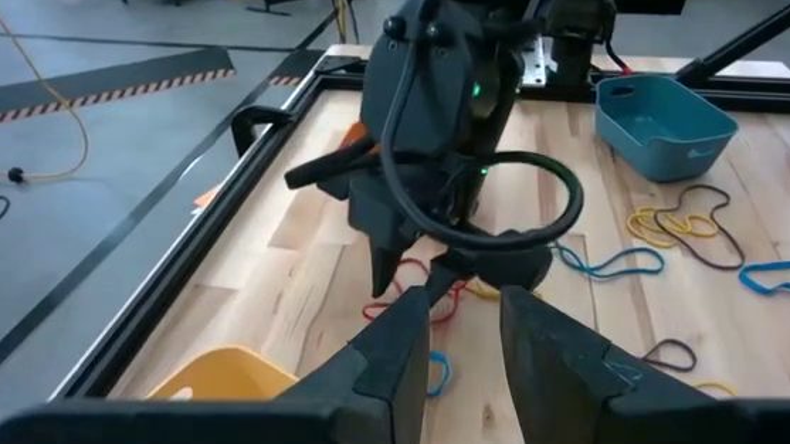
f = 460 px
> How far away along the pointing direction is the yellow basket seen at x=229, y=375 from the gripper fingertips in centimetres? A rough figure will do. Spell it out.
fifteen centimetres
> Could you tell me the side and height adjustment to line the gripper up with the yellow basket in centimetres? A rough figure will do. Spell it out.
left by fourteen centimetres, then down by fourteen centimetres
